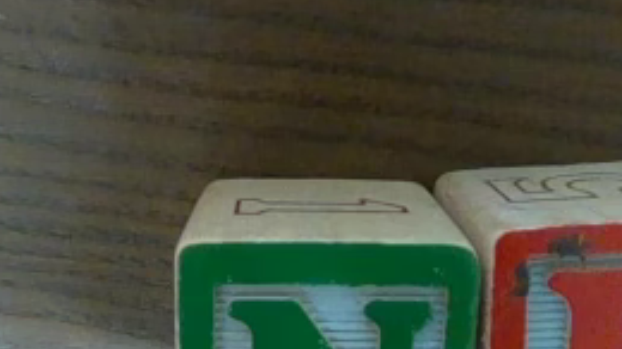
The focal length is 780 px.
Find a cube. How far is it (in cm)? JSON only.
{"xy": [328, 268], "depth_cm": 7.3}
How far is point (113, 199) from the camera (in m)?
0.103
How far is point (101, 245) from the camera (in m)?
0.104
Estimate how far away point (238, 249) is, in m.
0.073
